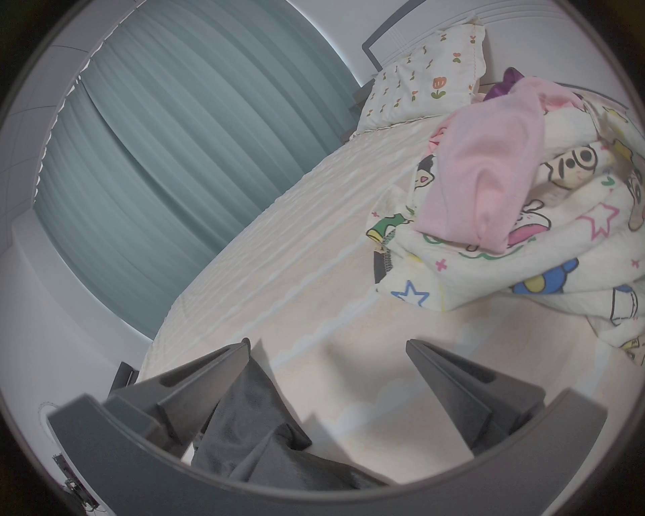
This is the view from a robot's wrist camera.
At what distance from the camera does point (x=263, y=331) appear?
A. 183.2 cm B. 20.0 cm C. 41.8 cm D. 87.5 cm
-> B.
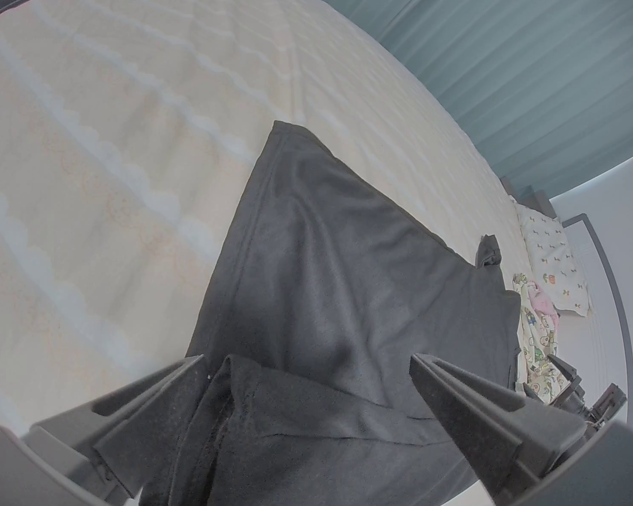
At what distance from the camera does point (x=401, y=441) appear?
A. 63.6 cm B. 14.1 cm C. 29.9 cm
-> B.
